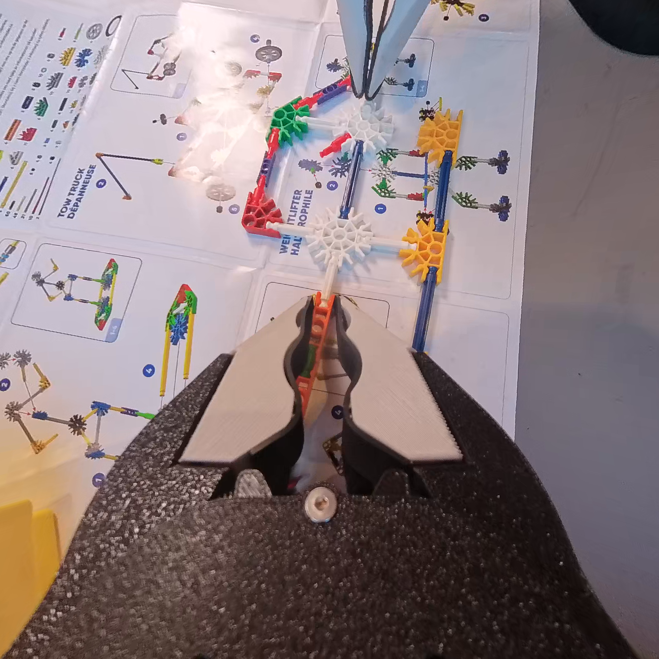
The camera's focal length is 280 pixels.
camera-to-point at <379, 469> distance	70mm.
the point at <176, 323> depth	156mm.
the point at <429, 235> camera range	153mm.
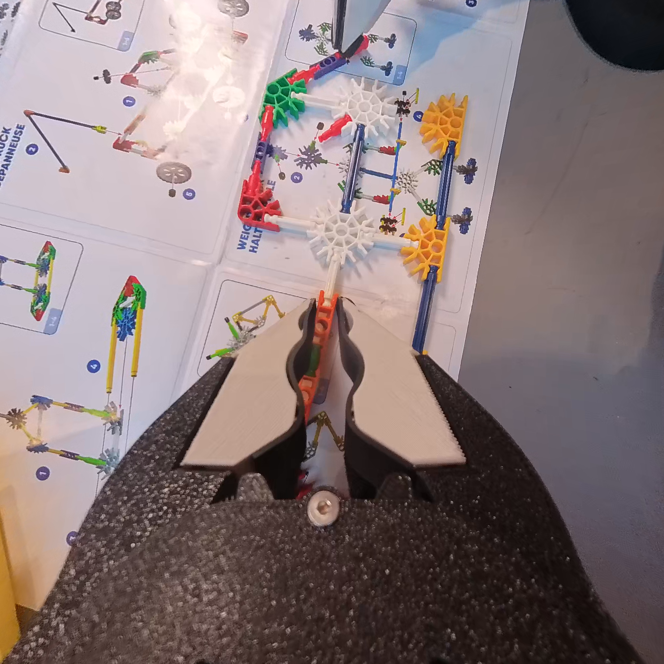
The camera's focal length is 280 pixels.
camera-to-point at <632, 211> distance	165mm.
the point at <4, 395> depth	144mm.
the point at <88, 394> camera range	146mm.
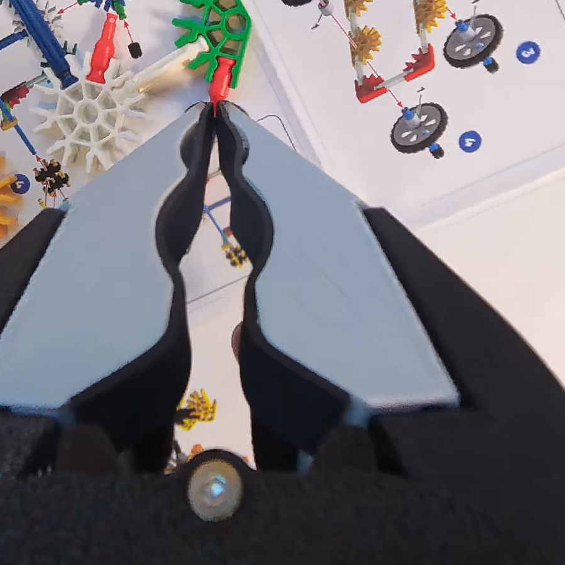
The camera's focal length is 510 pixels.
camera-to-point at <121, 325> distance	74mm.
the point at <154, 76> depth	145mm.
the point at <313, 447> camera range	82mm.
